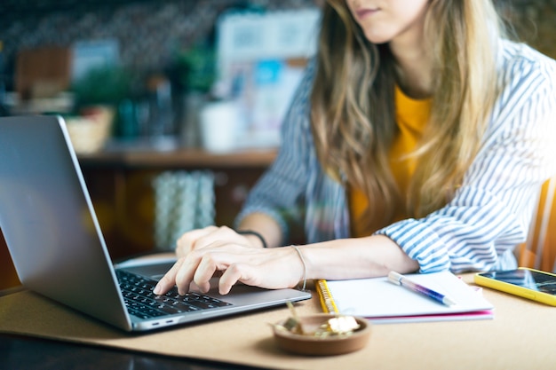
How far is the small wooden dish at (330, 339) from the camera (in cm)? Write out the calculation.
Endpoints: (273, 334), (370, 334)
Real size ≈ 9.7 cm
Size in pixels = 370 − 273 = 97 px
Focal length ≈ 670 px
Distance = focal length × real size / size in pixels = 670 × 9.7 / 97 = 67.0 cm
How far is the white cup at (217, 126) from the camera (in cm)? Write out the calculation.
Endpoints: (219, 101), (219, 151)
Real size ≈ 20.5 cm
Size in pixels = 151 − 101 = 50 px
Distance = focal length × real size / size in pixels = 670 × 20.5 / 50 = 274.7 cm
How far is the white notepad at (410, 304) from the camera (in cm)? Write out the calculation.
Endpoints: (319, 301), (482, 294)
Real size ≈ 20.6 cm
Size in pixels = √((482 − 319)² + (301 − 294)²) = 163 px
Distance = focal length × real size / size in pixels = 670 × 20.6 / 163 = 84.7 cm
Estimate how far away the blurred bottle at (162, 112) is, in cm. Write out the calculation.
Endpoints: (158, 74), (163, 150)
Real size ≈ 34.8 cm
Size in pixels = √((163 − 158)² + (150 − 74)²) = 76 px
Distance = focal length × real size / size in pixels = 670 × 34.8 / 76 = 306.8 cm
